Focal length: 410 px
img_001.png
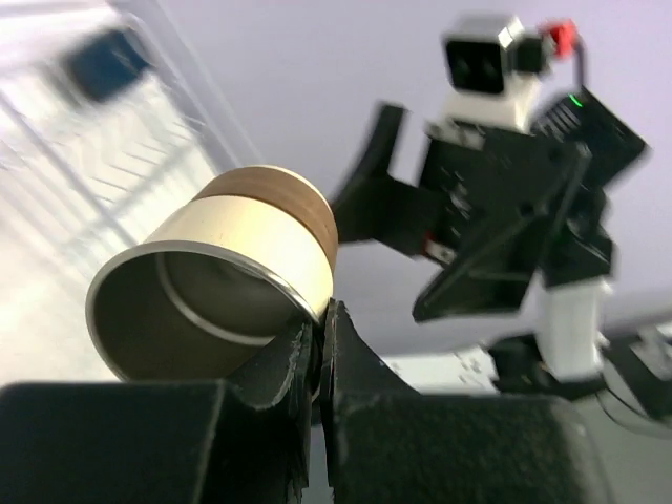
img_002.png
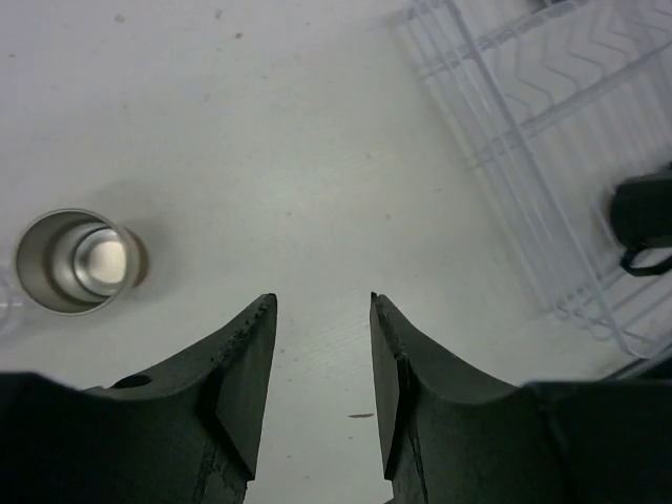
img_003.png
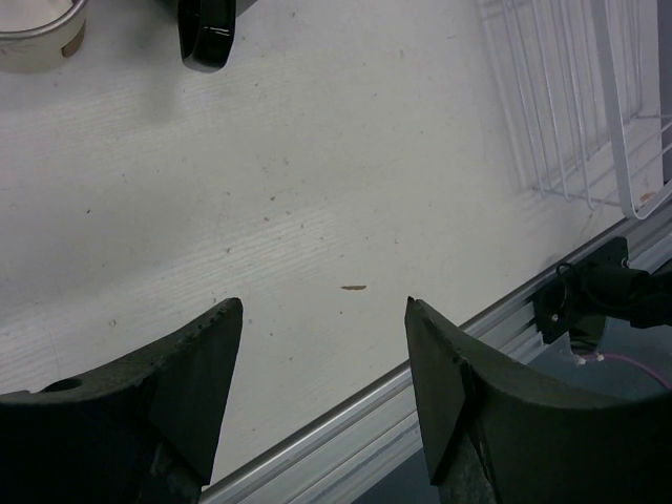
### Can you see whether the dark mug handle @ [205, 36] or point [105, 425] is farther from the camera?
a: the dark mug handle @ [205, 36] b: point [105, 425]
a: the dark mug handle @ [205, 36]

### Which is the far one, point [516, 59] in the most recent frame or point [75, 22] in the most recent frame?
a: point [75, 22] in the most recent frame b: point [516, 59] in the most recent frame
b: point [516, 59] in the most recent frame

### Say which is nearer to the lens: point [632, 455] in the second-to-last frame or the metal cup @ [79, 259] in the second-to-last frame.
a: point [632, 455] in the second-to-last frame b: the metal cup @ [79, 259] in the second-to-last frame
a: point [632, 455] in the second-to-last frame

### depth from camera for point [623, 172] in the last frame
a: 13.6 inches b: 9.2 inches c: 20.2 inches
a: 13.6 inches

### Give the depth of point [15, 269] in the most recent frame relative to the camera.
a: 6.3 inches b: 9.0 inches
b: 9.0 inches

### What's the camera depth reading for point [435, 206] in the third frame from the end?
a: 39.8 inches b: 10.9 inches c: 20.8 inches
b: 10.9 inches

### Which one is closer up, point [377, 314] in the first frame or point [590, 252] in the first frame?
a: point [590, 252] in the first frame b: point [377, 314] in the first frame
a: point [590, 252] in the first frame

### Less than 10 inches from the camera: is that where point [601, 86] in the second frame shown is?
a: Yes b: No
b: No

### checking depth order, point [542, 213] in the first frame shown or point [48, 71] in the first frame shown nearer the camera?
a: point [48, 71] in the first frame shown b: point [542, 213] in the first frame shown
b: point [542, 213] in the first frame shown

